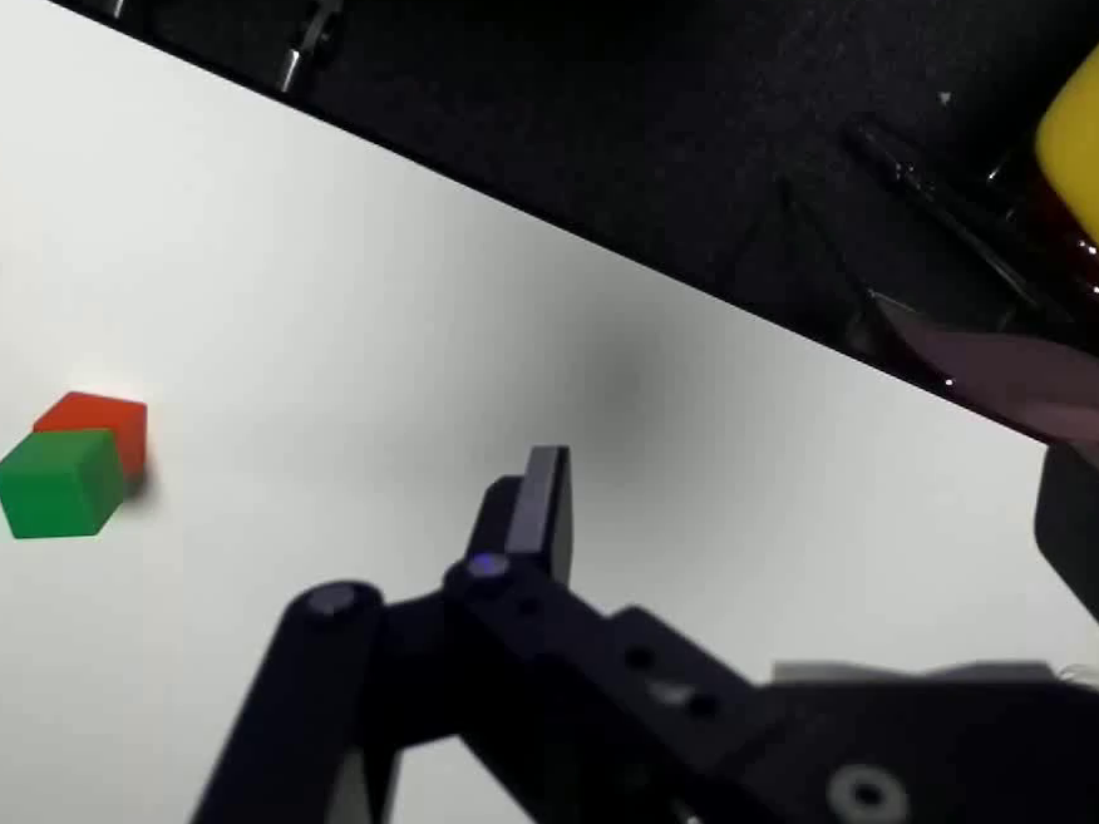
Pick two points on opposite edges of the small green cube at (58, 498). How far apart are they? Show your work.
Actual size ≈ 6.5 cm
Endpoints: (55, 432), (61, 536)
Size in the image = sqrt((61 - 55)^2 + (536 - 432)^2) = 104 px
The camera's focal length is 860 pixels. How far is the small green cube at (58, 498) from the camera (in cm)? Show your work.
Depth = focal length * actual size / size in the image = 860 * 6.5 / 104 = 53.8 cm
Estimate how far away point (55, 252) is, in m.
0.548
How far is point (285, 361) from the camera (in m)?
0.593
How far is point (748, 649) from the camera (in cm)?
74.5
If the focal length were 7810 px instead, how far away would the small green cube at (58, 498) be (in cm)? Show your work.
Depth = focal length * actual size / size in the image = 7810 * 6.5 / 104 = 488.1 cm
